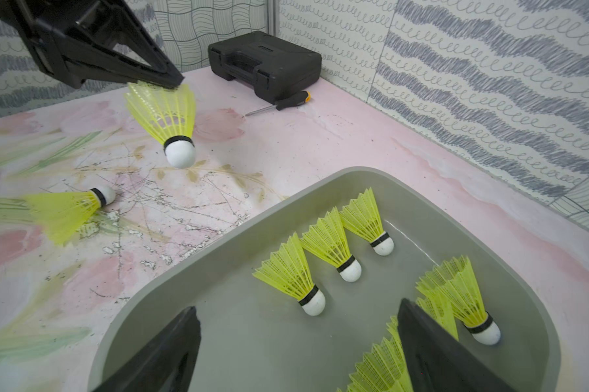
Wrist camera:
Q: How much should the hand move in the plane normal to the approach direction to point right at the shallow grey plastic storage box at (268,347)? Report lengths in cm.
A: You'd move 3.0 cm to the left and 14.1 cm down.
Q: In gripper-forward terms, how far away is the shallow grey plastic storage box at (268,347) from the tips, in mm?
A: That'd be 69 mm.
